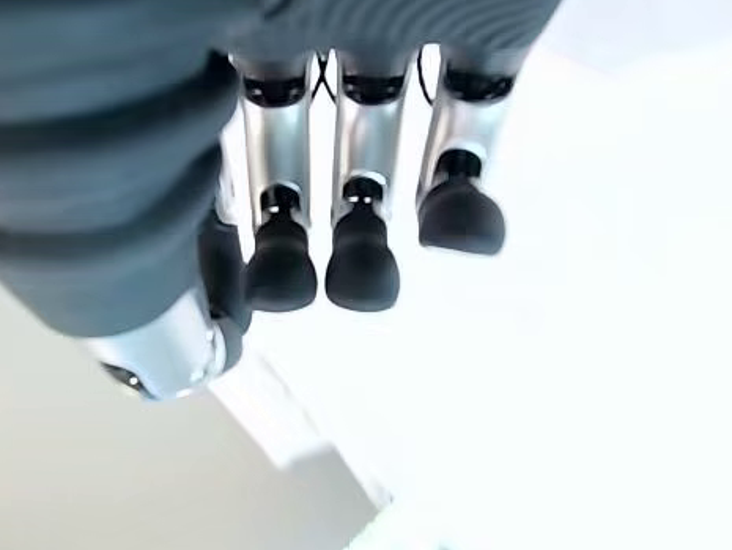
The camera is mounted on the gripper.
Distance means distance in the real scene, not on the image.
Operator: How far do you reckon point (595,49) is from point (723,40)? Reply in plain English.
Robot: Straight-line distance, point (595,49) to point (723,40): 40 mm.
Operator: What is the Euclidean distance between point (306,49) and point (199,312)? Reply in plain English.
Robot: Taking depth into account, point (306,49) and point (199,312) are 51 mm apart.
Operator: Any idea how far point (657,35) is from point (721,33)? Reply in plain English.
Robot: Point (657,35) and point (721,33) are 19 mm apart.
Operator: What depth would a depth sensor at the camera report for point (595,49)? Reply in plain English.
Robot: From the look of it, point (595,49) is 205 mm from the camera.
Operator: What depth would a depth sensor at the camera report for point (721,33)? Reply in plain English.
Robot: From the viewpoint of this photo, point (721,33) is 177 mm away.
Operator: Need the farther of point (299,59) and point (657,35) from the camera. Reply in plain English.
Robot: Of point (299,59) and point (657,35), the camera is farther from point (657,35).
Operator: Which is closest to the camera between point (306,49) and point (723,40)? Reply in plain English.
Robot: Of point (306,49) and point (723,40), the one in front from the camera's view is point (306,49).
